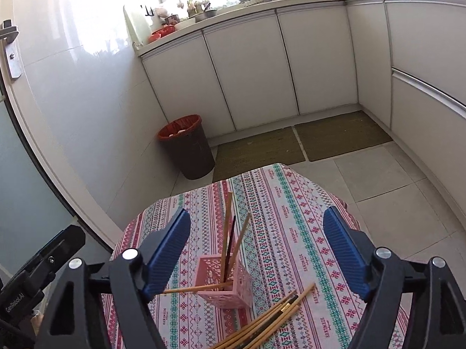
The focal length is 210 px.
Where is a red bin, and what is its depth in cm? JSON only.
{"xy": [185, 146], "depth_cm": 104.4}
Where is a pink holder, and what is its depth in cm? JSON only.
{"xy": [227, 283], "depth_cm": 32.1}
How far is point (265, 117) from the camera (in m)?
1.290
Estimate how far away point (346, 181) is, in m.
0.862
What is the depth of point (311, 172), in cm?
97.0
